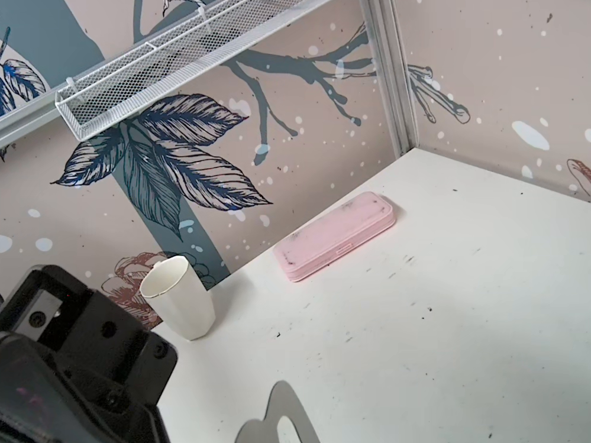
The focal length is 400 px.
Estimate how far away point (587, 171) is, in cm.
55.8
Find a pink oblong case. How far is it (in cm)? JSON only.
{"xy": [362, 218], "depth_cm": 66.2}
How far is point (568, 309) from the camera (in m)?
0.442
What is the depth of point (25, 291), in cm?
15.3
